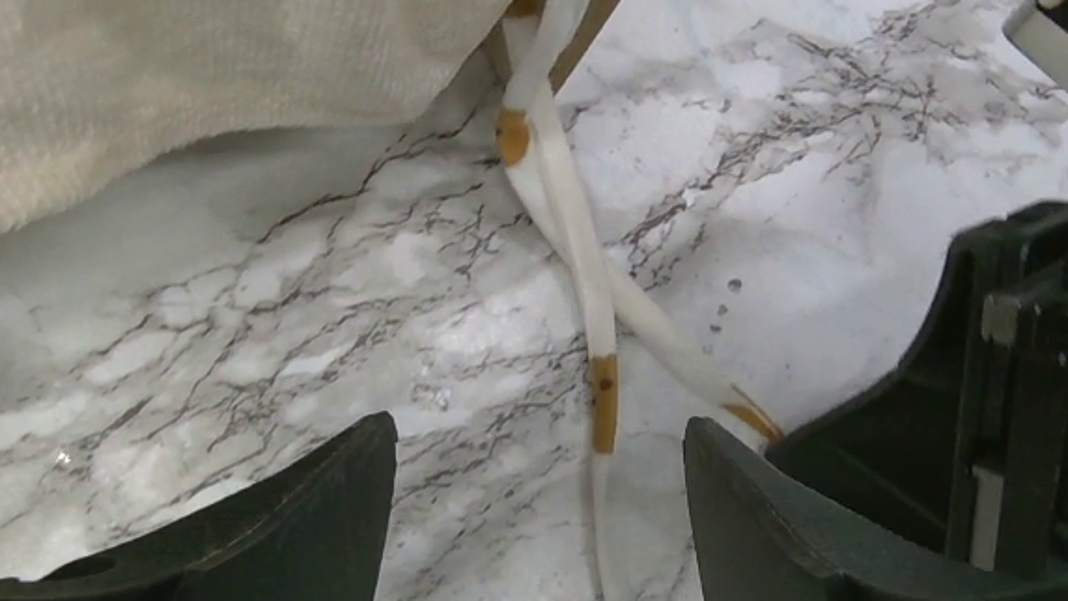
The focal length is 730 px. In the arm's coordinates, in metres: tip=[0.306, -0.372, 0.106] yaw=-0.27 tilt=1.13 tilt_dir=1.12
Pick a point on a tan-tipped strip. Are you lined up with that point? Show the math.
Tan-tipped strip: at (605, 368)
Going straight down, the gripper lands at: (451, 461)
Error right in the picture: about 0.049 m
Error up in the picture: about 0.030 m
Picture right, in the arm's axes = (cos(yaw), sin(yaw)) = (cos(-0.27), sin(-0.27)) = (0.964, -0.267)
Picture up, in the arm's axes = (-sin(yaw), cos(yaw)) = (0.267, 0.964)
Move = error right * picture right + error up * picture up = 0.049 * (0.964, -0.267) + 0.030 * (0.267, 0.964) = (0.055, 0.016) m
Goal = tip + move = (0.306, -0.372) + (0.055, 0.016) = (0.361, -0.356) m
Length of the move = sqrt(0.055^2 + 0.016^2) = 0.057 m
Lined up (within 0.02 m)? 0.057 >= 0.02, so no
